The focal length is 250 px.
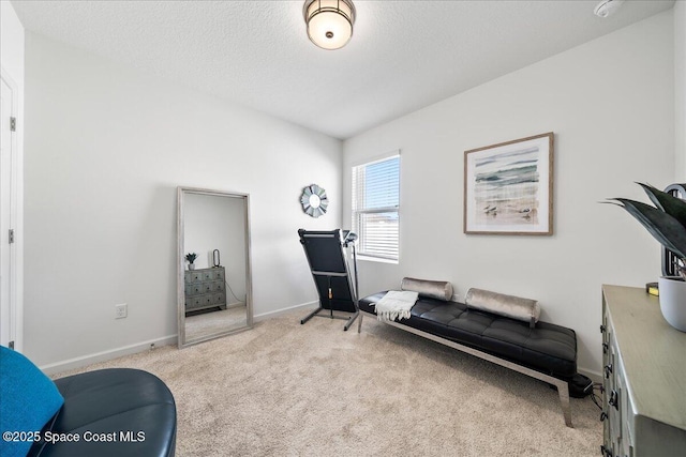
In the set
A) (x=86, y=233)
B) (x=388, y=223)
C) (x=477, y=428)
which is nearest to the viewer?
(x=477, y=428)

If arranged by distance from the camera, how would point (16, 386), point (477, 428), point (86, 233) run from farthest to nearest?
point (86, 233)
point (477, 428)
point (16, 386)

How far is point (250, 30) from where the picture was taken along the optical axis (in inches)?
75.5

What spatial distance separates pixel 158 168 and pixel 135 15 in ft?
4.18

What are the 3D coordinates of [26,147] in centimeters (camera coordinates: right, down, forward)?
(-250, -64, 197)

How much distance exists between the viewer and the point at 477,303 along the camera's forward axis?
236cm

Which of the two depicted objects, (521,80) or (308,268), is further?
(308,268)

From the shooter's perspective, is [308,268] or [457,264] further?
[308,268]

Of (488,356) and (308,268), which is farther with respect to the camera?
(308,268)

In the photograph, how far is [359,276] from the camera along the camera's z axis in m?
3.90

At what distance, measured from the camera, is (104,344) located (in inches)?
90.3

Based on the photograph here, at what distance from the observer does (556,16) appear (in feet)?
5.82

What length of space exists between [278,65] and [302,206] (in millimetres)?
1833

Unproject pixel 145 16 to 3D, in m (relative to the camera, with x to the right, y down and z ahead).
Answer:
(-1.44, -1.55, 1.82)

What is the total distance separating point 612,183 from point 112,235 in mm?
4272

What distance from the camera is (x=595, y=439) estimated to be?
56.2 inches

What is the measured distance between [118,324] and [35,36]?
251 centimetres

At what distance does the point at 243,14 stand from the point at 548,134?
2618 mm

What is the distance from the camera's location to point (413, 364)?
2.21m

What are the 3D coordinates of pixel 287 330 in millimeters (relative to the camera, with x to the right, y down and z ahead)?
(-663, 1222, 2988)

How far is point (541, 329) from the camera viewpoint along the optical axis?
2008 millimetres

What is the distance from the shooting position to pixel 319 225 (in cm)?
397

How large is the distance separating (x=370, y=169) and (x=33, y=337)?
3889mm
